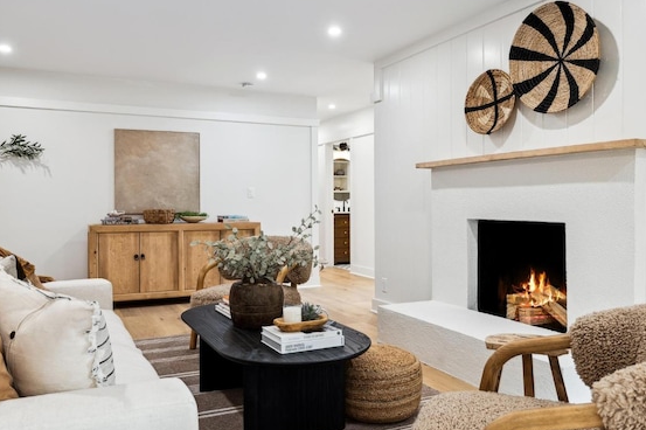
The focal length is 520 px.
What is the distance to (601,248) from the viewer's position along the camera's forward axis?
9.11 ft

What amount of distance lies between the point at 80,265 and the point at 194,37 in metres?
2.75

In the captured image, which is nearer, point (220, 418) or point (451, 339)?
point (220, 418)

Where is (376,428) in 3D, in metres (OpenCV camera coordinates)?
(0.25, 0.97, 2.37)

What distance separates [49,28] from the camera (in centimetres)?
398

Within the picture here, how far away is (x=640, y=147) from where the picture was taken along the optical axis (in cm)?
257

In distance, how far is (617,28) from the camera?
2.85 meters

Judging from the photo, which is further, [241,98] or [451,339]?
[241,98]

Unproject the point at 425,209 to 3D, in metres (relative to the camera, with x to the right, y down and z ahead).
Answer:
(0.87, -0.04, 4.36)

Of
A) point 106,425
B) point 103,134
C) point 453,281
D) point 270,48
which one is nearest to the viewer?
point 106,425

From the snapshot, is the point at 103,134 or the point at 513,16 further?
the point at 103,134

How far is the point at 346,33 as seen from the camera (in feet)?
13.7

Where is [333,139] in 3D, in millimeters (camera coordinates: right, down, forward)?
(170, -1228, 8385)

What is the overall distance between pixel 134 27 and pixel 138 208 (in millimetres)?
2249

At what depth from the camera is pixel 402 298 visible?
4.66 m

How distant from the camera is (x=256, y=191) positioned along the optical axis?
6.27 meters

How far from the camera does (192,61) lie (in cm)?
493

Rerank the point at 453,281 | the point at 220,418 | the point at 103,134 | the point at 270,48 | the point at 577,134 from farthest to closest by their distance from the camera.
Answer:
1. the point at 103,134
2. the point at 270,48
3. the point at 453,281
4. the point at 577,134
5. the point at 220,418

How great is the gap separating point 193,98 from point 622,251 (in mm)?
4719

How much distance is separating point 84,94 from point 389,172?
333cm

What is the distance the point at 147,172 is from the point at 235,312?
3.56 metres

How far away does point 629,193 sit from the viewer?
262 cm

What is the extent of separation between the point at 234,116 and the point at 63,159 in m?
1.93
